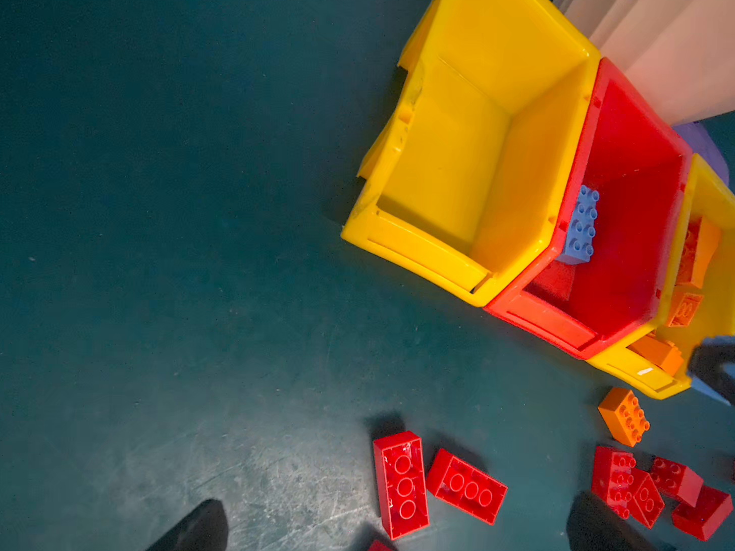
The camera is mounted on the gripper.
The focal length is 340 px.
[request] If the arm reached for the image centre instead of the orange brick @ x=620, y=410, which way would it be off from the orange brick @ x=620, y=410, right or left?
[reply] Left.
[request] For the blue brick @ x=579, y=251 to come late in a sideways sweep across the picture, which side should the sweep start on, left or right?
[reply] Left.
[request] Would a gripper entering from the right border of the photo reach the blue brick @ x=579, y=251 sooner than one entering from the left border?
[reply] Yes.
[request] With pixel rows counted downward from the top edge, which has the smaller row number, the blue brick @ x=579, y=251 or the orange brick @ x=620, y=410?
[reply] The blue brick.
